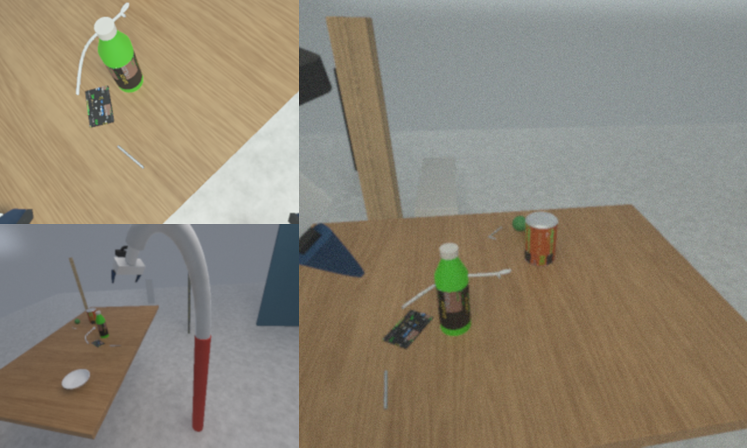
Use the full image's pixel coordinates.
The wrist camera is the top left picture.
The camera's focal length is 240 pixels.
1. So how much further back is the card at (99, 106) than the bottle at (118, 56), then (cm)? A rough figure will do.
12
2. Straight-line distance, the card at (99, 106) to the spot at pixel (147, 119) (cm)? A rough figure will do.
11
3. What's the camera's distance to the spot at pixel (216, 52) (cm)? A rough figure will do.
51
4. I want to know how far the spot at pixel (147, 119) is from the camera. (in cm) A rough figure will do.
48
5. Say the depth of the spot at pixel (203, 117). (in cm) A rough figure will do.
47
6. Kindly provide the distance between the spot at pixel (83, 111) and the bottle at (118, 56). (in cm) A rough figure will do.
17
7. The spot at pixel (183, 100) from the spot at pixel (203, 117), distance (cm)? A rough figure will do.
5
